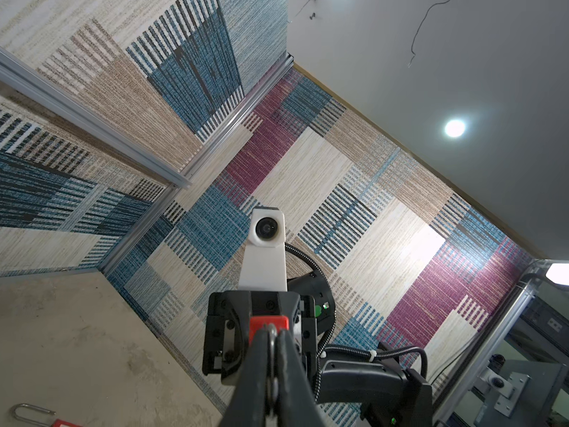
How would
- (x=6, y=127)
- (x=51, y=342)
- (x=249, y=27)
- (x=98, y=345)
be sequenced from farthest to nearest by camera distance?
(x=249, y=27), (x=98, y=345), (x=51, y=342), (x=6, y=127)

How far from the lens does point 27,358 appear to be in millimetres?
417

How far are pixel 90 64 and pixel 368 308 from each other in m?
0.868

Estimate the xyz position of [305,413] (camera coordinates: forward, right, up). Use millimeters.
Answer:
(59, 5, -45)

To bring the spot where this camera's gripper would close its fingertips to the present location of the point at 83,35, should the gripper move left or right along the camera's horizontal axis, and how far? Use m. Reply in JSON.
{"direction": "left", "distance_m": 0.313}

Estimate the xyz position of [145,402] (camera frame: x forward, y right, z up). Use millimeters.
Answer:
(532, -311, -395)

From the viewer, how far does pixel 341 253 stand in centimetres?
77.9

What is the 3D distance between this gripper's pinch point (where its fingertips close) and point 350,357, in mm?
345

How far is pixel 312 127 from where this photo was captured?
2.728 ft

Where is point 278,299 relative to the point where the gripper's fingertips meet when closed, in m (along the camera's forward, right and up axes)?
(0.114, 0.000, -0.021)

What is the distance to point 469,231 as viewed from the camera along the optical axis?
0.778 meters

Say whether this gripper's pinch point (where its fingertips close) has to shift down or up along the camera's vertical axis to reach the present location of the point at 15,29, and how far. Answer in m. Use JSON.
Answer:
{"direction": "up", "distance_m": 0.279}

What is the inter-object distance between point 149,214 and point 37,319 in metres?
0.386

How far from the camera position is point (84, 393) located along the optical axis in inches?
17.60

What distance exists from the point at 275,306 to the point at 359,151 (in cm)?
70.5

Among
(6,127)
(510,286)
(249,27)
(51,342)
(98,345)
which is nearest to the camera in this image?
(6,127)

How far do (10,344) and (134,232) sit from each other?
419 millimetres

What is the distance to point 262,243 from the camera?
23.3 centimetres

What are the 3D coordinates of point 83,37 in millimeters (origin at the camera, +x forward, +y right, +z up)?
(358, -320, 262)

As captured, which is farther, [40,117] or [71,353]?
[71,353]

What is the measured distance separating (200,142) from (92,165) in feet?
1.071

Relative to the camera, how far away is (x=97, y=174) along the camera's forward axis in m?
0.550

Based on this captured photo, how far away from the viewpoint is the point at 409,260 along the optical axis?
772 mm

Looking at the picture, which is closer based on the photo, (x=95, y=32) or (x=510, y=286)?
(x=95, y=32)

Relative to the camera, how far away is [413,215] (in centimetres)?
78.4

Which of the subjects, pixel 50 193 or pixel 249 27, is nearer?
pixel 50 193

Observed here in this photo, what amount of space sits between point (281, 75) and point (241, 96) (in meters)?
0.178
